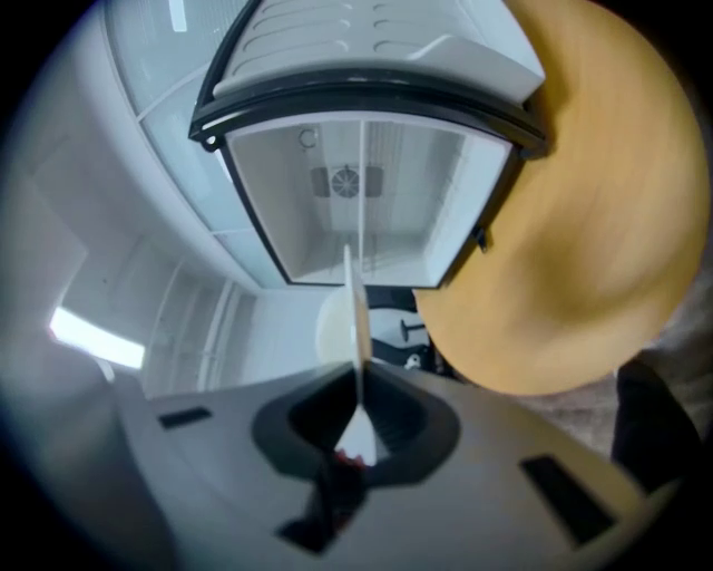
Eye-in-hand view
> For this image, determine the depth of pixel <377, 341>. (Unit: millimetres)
Around 1386 millimetres.
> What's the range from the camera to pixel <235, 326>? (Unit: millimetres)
Around 1966 millimetres.
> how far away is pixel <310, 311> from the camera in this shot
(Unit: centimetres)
Around 202.0 centimetres.
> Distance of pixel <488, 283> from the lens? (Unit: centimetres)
Around 27.7 centimetres.
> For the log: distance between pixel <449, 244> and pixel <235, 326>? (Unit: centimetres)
Around 259.6 centimetres.
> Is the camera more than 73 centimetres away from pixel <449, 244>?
No.
